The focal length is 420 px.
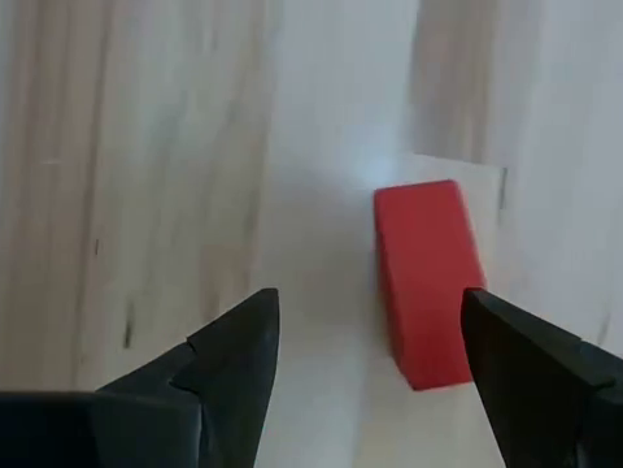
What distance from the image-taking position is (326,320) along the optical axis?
0.148 metres

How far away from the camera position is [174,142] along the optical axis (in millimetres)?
144

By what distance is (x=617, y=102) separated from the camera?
15.1 centimetres

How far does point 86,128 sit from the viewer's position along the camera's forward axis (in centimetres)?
14.2

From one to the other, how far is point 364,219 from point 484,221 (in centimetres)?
4.4

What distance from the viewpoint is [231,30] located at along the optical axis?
0.470 feet

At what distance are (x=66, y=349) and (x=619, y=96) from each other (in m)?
0.216

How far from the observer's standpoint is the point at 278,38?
0.144 meters

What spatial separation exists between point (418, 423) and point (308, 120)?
0.378ft

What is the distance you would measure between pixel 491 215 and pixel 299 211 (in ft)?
0.227

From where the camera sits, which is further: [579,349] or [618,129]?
[618,129]

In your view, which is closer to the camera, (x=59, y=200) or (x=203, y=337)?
(x=203, y=337)

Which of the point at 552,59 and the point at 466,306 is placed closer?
the point at 466,306

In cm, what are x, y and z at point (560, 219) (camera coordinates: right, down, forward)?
(9.2, -0.5, 15.1)

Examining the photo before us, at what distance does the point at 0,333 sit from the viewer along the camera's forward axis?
5.64 inches

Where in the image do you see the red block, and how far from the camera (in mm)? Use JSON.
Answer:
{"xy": [427, 284], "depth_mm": 134}

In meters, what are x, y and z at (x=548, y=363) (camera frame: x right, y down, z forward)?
(0.038, 0.021, 0.066)

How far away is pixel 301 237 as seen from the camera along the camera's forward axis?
147mm
